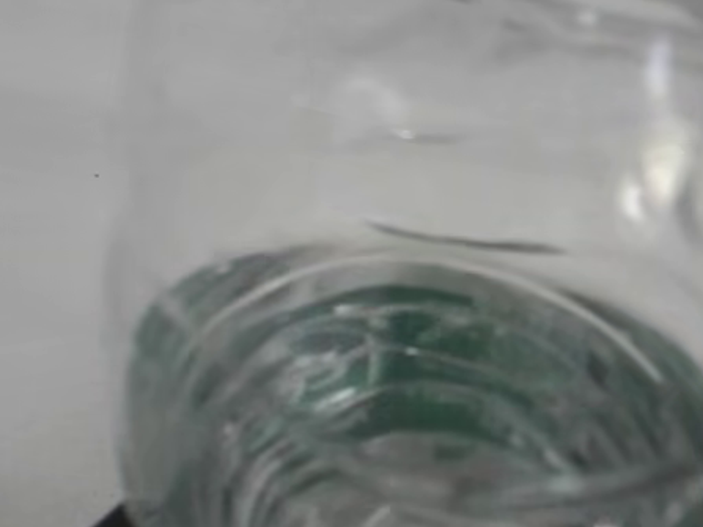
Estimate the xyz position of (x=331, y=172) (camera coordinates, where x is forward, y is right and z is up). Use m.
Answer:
(0.344, -0.009, 0.041)

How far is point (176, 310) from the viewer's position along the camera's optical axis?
0.795 feet

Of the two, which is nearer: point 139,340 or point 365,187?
point 139,340

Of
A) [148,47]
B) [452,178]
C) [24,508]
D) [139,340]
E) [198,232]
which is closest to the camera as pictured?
[24,508]

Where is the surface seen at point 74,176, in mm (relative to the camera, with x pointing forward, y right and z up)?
(331, -115, 36)

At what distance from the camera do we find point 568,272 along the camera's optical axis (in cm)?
27.6

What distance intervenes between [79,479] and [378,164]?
205 mm

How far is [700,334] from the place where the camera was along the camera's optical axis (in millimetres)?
252

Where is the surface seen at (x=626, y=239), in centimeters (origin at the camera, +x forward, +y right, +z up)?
(30.4, 11.0, 0.9)

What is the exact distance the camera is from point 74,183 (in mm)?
325

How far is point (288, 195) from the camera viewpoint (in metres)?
0.319

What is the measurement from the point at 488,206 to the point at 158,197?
5.31 inches

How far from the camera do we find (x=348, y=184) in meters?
0.332

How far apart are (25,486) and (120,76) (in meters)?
0.307

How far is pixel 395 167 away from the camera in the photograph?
0.351m

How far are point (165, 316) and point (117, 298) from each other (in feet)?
0.080

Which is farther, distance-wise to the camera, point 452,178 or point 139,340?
point 452,178

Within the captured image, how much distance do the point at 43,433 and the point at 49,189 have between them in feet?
0.471

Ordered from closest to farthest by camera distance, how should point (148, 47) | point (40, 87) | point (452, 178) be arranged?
point (452, 178) → point (40, 87) → point (148, 47)

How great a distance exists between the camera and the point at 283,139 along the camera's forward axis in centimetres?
37.2

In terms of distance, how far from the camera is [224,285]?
0.255 meters

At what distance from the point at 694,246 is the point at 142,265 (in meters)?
0.213
